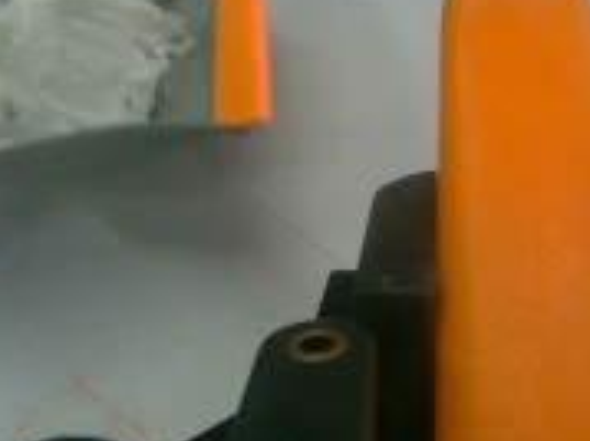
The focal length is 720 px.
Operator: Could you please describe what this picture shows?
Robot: A close-up view over a pale surface shows a large orange piece with black mechanical parts at the right, and a grey object with crumpled whitish material and an orange strip at the upper left.
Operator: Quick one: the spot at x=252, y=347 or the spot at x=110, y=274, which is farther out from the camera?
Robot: The spot at x=110, y=274.
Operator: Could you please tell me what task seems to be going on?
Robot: Possibly handling crumpled whitish material
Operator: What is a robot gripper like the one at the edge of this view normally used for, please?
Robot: Grasping and moving objects
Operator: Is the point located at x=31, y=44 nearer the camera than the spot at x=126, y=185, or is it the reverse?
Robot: The point located at x=31, y=44.
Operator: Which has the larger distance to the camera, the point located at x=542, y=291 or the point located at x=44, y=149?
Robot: The point located at x=44, y=149.
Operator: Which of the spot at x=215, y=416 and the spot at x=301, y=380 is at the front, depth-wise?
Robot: The spot at x=301, y=380.
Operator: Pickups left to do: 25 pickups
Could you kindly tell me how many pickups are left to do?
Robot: There are 25 pickups left to do.
